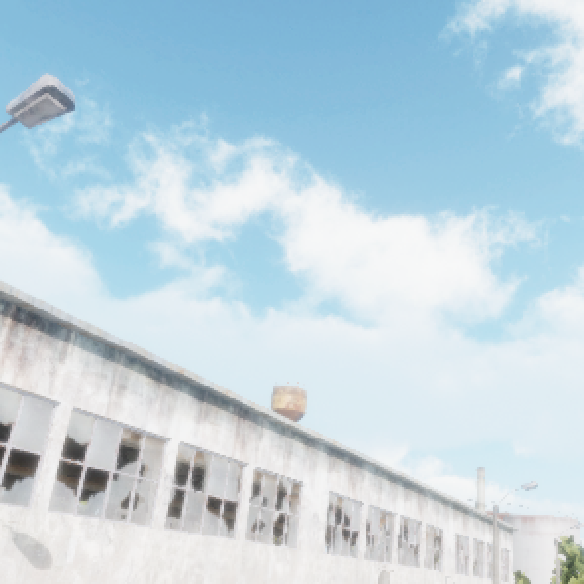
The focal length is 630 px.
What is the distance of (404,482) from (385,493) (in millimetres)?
2879

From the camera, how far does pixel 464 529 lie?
4244 centimetres

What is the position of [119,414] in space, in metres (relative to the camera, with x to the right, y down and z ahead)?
(-4.66, 3.55, 18.22)

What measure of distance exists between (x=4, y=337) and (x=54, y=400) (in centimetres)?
205

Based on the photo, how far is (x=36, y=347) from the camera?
16.4m

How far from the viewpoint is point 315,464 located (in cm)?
2671

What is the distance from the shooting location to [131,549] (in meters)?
17.8

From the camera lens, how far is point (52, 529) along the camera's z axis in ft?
52.2

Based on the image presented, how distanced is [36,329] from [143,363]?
11.8 feet

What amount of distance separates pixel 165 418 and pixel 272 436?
581cm

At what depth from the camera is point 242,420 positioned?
75.1 feet

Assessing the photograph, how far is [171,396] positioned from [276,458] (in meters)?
6.17

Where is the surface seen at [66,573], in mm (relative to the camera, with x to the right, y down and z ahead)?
(-5443, 7039, 16011)

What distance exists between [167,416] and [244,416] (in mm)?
3942

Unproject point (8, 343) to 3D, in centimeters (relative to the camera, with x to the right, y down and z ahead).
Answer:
(-650, 133, 1581)

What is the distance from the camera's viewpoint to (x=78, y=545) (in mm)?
16421

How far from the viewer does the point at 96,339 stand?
17818 mm

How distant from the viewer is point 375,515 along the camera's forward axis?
3733cm
